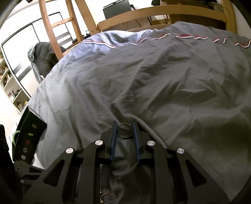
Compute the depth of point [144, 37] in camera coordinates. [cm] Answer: 33.6 cm
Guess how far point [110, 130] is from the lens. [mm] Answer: 98 mm
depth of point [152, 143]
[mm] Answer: 77 mm
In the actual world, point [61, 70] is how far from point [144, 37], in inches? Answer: 15.3 in
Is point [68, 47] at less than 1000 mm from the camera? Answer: No
